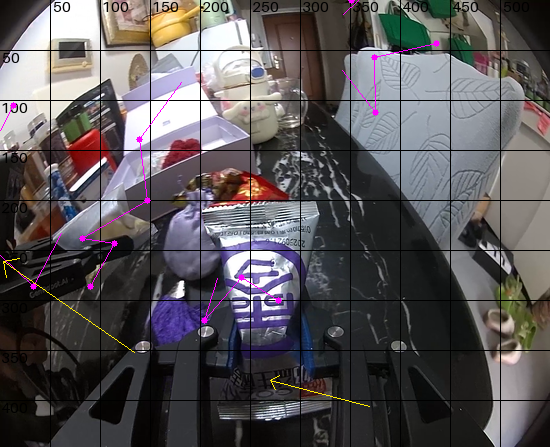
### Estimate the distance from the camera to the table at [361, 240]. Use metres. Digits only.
0.18

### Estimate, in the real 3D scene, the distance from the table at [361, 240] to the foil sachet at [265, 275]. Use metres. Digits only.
0.12

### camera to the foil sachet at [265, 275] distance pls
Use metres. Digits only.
0.09

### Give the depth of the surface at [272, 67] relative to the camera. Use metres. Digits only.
2.87

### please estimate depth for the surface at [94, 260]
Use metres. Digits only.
0.12

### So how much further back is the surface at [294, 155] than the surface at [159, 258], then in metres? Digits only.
0.11

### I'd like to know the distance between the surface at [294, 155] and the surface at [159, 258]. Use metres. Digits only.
0.24

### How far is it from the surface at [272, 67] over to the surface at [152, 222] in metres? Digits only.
3.94

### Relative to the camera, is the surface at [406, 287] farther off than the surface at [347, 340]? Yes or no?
Yes

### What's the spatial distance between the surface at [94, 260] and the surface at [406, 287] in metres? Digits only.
0.24

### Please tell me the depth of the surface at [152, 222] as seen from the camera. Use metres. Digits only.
0.25

